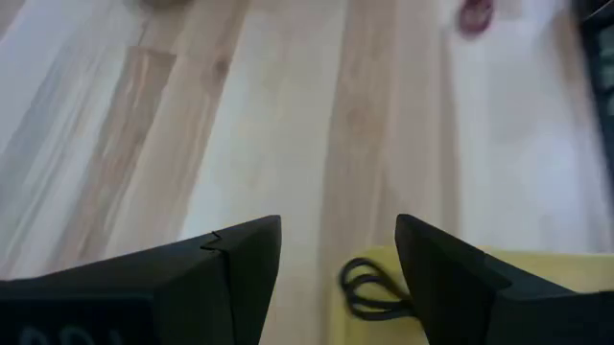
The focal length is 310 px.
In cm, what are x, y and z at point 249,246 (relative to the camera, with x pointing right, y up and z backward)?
(-1.5, -1.8, -7.9)

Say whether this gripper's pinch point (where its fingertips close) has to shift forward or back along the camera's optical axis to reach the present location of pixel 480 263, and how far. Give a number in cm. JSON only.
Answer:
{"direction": "back", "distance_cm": 4.2}

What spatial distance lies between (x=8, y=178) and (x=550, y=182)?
1.347 ft

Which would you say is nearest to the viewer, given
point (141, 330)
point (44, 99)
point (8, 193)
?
point (141, 330)

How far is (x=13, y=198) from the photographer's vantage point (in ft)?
0.676

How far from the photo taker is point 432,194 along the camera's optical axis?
242 mm

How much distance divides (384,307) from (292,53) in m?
0.215

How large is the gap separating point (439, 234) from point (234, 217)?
0.526 ft

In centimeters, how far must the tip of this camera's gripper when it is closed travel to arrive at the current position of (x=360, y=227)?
12.2

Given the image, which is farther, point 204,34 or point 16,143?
point 204,34

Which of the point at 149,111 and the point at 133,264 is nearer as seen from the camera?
the point at 133,264

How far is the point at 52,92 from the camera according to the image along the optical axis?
234 mm

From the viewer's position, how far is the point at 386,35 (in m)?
0.289

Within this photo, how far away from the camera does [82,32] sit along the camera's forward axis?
25.4 cm

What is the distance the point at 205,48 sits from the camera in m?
0.262

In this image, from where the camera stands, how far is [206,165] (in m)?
0.229

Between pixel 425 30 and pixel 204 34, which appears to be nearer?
pixel 204 34

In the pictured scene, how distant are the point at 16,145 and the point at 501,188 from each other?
1.202 feet

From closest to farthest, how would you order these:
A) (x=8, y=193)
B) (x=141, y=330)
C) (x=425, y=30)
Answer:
(x=141, y=330)
(x=8, y=193)
(x=425, y=30)

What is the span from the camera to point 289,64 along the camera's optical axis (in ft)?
0.874

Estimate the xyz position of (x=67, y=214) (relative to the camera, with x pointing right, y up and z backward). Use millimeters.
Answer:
(-163, -26, -207)

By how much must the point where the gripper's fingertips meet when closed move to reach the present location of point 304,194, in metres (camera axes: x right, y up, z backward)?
(-0.014, 0.005, -0.121)

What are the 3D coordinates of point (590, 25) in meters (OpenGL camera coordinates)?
(0.279, 0.150, -0.307)

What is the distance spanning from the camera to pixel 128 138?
22.9 centimetres

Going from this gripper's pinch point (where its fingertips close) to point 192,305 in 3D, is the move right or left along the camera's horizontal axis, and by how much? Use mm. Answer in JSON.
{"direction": "left", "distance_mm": 27}

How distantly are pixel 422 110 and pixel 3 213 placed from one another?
12.44 inches

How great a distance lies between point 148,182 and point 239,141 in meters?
0.071
